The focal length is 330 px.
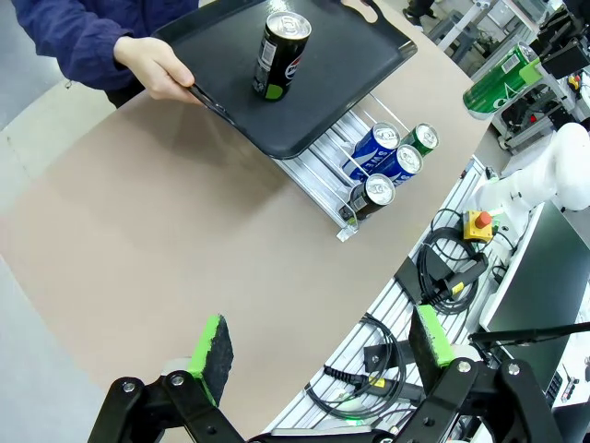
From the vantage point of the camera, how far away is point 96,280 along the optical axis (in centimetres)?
46.8

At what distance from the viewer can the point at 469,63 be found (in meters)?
2.190

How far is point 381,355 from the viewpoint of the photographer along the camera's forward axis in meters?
0.695

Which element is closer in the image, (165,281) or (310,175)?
(165,281)

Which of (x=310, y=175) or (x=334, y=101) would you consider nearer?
(x=334, y=101)

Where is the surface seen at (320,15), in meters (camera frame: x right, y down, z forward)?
(0.048, -0.391, 0.540)

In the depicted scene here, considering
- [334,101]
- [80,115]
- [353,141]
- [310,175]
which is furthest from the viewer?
[80,115]

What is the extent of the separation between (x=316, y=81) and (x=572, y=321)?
1.102 metres

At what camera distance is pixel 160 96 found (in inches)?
16.67

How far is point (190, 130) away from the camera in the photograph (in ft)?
1.893

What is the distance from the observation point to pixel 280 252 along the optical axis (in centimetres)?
56.3

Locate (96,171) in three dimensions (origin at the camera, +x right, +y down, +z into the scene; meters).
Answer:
(-0.348, -0.094, 0.511)

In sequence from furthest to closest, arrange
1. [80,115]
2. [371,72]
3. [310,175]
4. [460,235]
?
[80,115] > [460,235] > [310,175] > [371,72]

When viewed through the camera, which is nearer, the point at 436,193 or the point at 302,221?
the point at 302,221

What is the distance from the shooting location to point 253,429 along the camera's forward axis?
1.541 ft

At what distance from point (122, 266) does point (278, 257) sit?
0.261 m

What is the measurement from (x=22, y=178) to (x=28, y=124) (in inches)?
12.57

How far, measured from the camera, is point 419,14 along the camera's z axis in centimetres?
227.7

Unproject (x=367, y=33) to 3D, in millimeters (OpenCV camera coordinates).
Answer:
(137, -358, 547)

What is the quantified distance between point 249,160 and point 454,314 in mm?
631

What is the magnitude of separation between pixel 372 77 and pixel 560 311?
950mm

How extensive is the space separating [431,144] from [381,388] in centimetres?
51.4

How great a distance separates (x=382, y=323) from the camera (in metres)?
0.706
